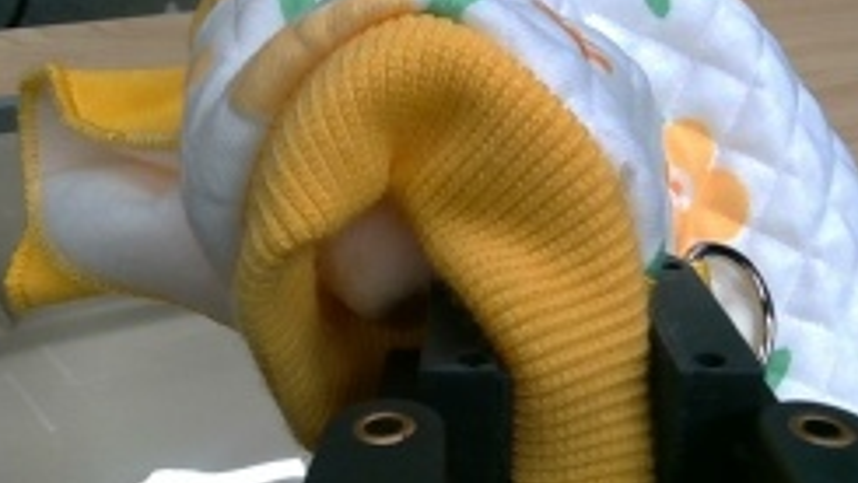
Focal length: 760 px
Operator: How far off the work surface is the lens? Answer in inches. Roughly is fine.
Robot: 10 in
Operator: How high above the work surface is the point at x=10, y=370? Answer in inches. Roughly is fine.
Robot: 0 in
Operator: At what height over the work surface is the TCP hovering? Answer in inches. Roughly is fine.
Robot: 6 in
